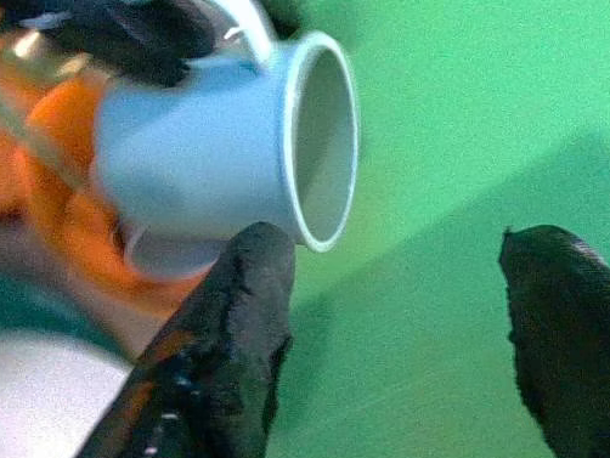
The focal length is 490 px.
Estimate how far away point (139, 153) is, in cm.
17.2
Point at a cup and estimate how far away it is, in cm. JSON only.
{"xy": [235, 147], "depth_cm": 16.3}
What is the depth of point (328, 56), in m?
0.195
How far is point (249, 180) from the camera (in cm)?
16.6
